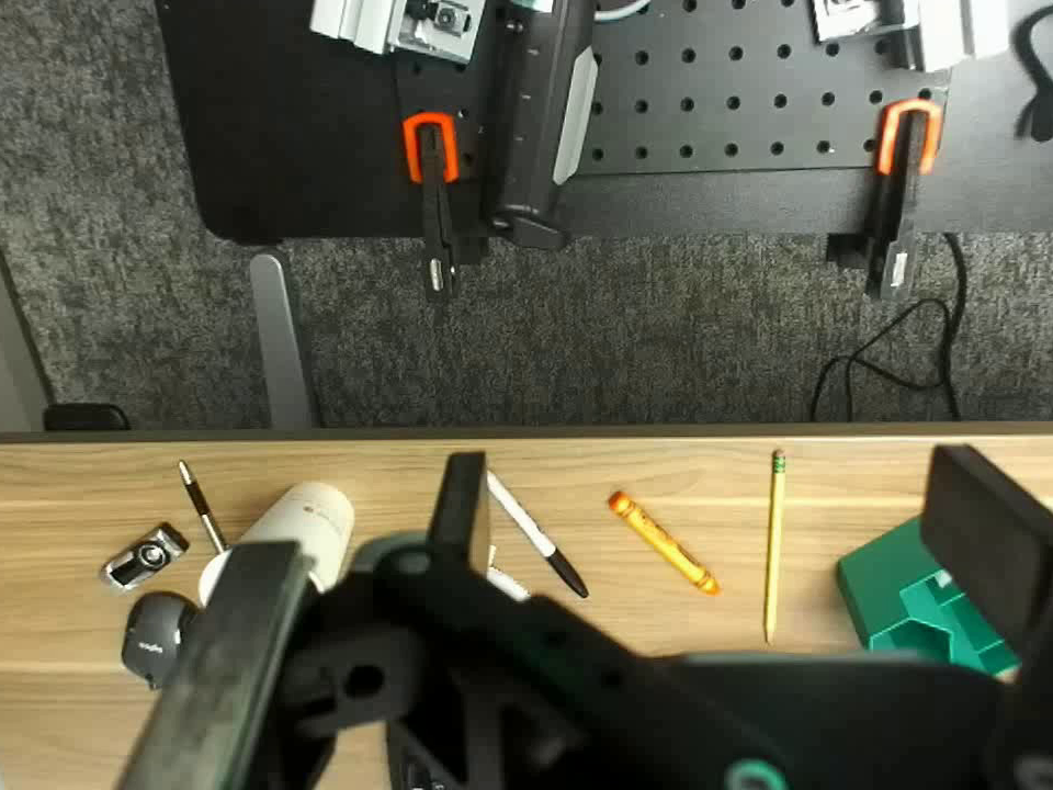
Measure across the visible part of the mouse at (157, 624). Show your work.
Actual size ≈ 7.3 cm
Edges: (137, 675), (171, 593)
Apparent size = √((171 − 137)² + (675 − 593)²) = 89 px
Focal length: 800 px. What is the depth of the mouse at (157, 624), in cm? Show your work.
Depth = focal length × actual size ÷ apparent size = 800 × 7.3 ÷ 89 = 65.6 cm
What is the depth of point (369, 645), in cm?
11.0
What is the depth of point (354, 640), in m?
0.109
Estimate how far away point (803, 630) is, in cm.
64.2
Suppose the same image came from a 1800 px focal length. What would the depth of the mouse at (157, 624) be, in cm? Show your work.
Depth = focal length × actual size ÷ apparent size = 1800 × 7.3 ÷ 89 = 147.6 cm
